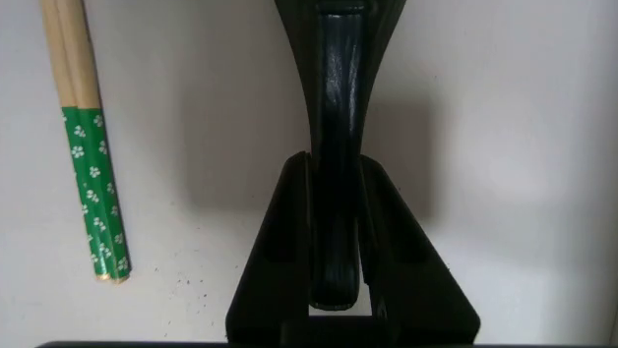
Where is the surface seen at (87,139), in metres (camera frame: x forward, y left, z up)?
(0.125, 0.088, 0.014)

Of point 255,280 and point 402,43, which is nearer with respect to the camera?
point 255,280

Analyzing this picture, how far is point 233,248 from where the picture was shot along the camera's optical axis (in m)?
0.145

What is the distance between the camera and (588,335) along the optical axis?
0.520 ft

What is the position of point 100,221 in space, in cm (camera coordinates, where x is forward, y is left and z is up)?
(13.2, 8.6, -2.0)

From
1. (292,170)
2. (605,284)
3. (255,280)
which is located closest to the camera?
(255,280)

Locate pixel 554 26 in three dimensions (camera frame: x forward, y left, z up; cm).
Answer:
(12.6, -9.7, 5.9)

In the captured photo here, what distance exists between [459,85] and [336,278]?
0.093 metres

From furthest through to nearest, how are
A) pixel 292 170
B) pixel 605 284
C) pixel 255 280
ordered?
pixel 605 284, pixel 292 170, pixel 255 280

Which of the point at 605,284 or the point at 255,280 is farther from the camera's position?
the point at 605,284

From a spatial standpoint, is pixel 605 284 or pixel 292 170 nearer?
pixel 292 170

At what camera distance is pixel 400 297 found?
0.070 meters

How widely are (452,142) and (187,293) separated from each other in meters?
0.138

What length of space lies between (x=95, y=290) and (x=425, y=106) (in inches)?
6.73

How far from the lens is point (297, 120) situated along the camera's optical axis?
0.130 metres

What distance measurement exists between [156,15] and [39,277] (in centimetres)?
13.1

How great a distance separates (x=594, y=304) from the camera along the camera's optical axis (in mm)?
154

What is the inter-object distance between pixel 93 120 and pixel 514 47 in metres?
0.170

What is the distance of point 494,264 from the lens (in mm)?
150

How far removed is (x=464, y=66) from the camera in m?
0.130

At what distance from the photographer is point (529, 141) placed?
5.46 inches

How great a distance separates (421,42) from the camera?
12.6 cm
